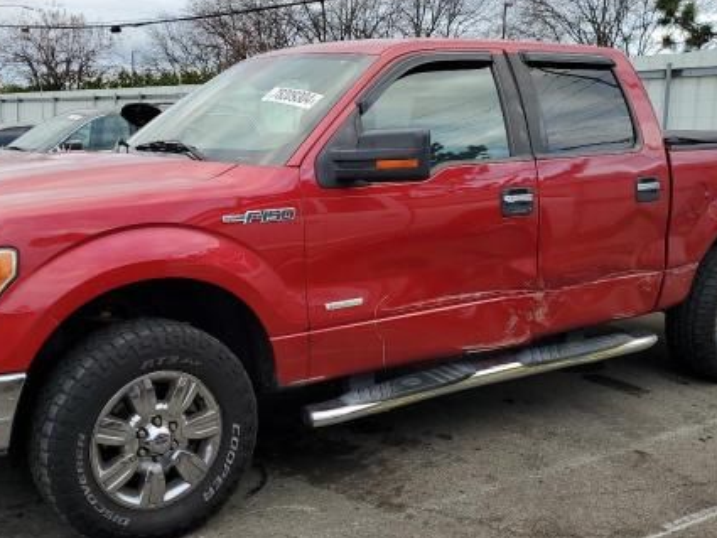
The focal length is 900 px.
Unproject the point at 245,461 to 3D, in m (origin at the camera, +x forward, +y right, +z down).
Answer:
(3.59, -0.45, 0.76)

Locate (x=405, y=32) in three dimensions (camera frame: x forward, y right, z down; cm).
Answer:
(4510, 236, -1183)

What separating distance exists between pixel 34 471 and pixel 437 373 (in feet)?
6.09

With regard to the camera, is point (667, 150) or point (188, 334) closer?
point (188, 334)

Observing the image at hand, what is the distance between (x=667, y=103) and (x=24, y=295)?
11.1m

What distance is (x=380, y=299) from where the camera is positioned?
12.8ft

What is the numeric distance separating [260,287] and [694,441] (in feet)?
8.24

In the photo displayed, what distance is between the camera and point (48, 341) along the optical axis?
3.27m

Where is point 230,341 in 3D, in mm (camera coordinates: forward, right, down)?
(3814, -543, 307)

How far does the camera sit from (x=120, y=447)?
3276mm

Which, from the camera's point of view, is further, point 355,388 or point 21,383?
point 355,388

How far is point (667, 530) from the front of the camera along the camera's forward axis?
12.0ft

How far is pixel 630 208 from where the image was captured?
4825 millimetres

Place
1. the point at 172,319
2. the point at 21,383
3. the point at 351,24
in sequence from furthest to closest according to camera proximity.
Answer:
the point at 351,24
the point at 172,319
the point at 21,383

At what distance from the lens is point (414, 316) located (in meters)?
4.02

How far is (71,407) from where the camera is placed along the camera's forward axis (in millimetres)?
3110

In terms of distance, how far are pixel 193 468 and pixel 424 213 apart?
1463 mm

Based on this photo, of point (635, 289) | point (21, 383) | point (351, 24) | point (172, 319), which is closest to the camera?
point (21, 383)

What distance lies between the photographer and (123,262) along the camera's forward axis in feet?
10.5

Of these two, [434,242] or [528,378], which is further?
[528,378]

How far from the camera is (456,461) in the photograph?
4342 millimetres

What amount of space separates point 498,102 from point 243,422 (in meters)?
2.05

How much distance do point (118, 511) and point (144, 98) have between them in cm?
2101
